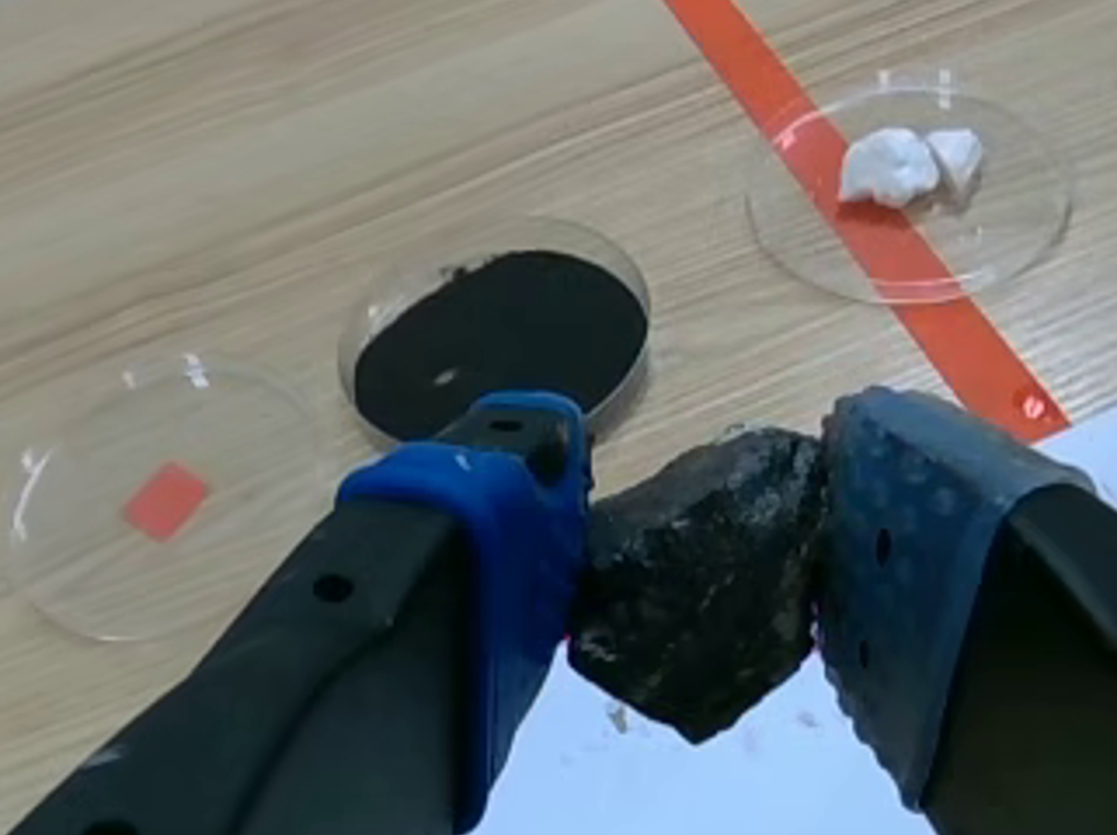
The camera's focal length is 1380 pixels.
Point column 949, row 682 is 168mm above the tabletop.
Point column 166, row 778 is 210mm above the tabletop.
